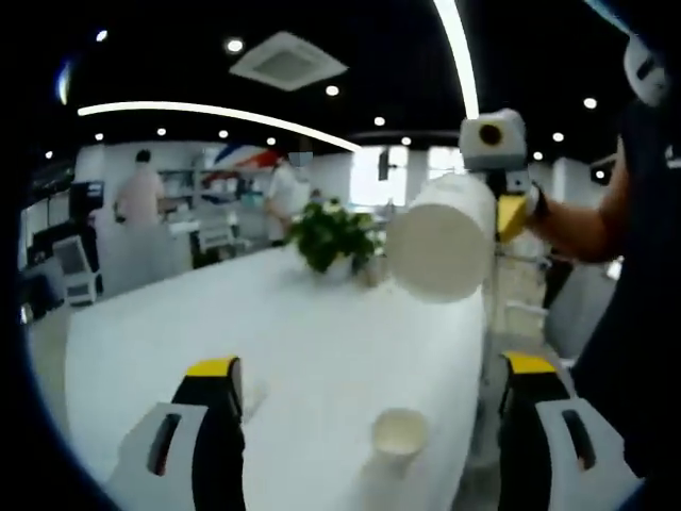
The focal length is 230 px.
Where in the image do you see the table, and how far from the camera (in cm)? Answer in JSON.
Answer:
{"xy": [214, 319], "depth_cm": 54.0}

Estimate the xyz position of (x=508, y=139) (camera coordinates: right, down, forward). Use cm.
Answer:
(15.2, -12.8, 17.7)

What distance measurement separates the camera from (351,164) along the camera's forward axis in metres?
6.169

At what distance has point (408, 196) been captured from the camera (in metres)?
5.611

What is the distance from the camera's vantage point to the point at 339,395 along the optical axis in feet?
1.189

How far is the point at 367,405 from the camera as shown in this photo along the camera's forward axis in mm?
344

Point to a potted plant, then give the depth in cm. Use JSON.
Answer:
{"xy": [332, 233], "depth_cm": 76.8}

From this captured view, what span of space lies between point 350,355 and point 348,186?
20.828 feet

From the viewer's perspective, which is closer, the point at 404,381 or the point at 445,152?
the point at 404,381

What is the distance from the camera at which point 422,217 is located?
104 millimetres

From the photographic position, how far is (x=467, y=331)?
58.2cm

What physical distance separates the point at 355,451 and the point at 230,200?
5.758m

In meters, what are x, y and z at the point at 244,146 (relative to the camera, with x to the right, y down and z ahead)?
(-3.122, -3.028, 4.796)

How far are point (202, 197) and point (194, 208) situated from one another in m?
0.321

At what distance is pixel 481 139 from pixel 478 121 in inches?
0.80

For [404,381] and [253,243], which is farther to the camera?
[253,243]

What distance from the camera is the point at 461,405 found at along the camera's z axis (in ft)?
1.090

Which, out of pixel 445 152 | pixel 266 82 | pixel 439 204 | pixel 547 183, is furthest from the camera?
pixel 445 152

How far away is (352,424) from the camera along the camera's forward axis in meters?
0.301
